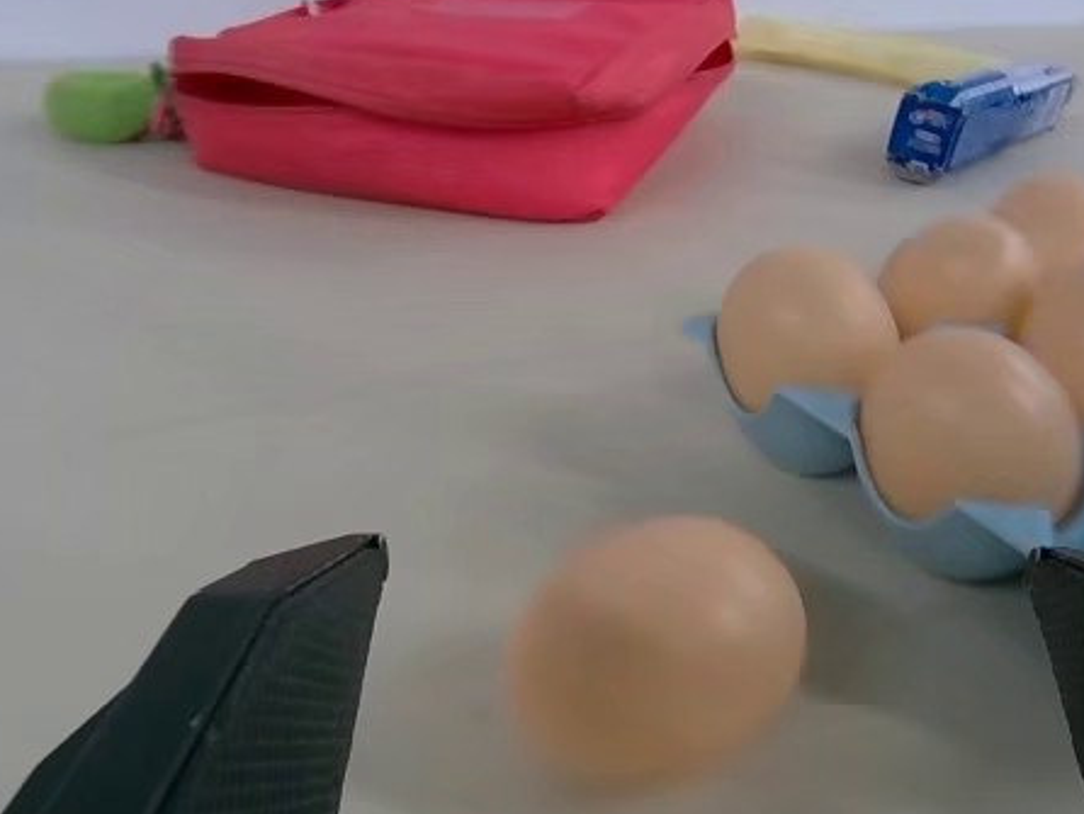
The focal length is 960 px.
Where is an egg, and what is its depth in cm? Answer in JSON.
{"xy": [657, 647], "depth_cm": 13.7}
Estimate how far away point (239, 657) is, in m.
0.068
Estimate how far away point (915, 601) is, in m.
0.189
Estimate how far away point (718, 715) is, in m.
0.144
